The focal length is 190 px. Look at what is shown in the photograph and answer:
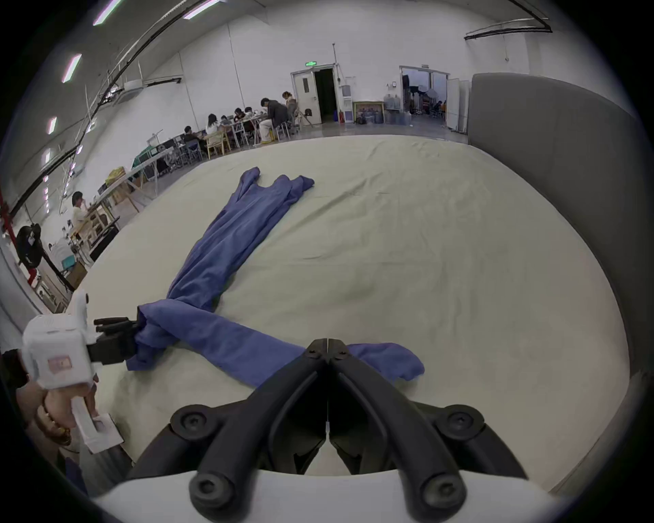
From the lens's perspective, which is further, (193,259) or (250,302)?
(193,259)

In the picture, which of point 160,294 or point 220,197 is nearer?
point 160,294

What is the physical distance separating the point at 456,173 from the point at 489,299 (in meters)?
0.490

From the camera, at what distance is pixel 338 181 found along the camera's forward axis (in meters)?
0.489

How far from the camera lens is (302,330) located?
218mm

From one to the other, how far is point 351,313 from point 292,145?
104.0 cm

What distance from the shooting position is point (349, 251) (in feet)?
0.980

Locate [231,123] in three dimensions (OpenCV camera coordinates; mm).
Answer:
(-2658, -3887, 4083)

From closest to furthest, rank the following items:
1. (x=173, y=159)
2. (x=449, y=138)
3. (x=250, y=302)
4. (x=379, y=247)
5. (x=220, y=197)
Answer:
(x=250, y=302) → (x=379, y=247) → (x=220, y=197) → (x=449, y=138) → (x=173, y=159)

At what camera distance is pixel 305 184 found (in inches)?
18.38

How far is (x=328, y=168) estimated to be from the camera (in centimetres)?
57.3

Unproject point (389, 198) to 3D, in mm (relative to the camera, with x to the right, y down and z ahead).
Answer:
(139, -141, 402)

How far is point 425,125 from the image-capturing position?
15.864ft

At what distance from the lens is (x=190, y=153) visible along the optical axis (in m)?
4.299

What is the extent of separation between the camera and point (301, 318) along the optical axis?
0.750 feet

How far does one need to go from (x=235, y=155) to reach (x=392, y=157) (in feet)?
3.287

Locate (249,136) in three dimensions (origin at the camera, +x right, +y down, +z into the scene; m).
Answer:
(-2.203, -3.583, 4.495)

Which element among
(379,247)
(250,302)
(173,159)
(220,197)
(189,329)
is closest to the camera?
(189,329)

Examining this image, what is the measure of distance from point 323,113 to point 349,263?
7549 millimetres

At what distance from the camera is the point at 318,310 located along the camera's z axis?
0.235 meters

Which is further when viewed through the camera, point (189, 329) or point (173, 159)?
point (173, 159)

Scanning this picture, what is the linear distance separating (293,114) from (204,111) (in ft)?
14.773

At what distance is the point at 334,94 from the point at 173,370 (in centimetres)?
763.9
